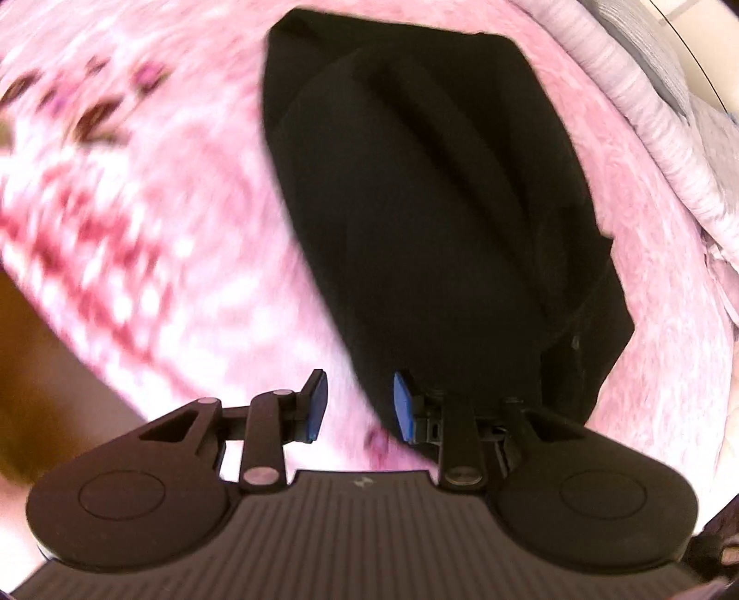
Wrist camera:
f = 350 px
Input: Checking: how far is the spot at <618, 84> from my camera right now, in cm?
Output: 45.5 cm
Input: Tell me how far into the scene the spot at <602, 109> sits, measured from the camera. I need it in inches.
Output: 18.1 in
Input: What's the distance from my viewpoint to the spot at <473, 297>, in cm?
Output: 21.4 cm
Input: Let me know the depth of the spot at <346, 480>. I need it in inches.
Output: 2.4 in
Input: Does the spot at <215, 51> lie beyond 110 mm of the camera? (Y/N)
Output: Y
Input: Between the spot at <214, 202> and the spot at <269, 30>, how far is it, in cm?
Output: 20.1 cm
